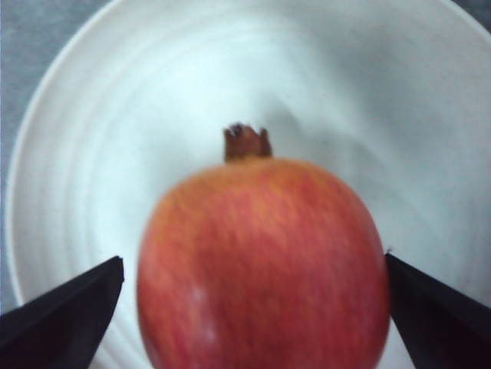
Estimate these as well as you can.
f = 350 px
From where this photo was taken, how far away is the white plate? About 139 mm.
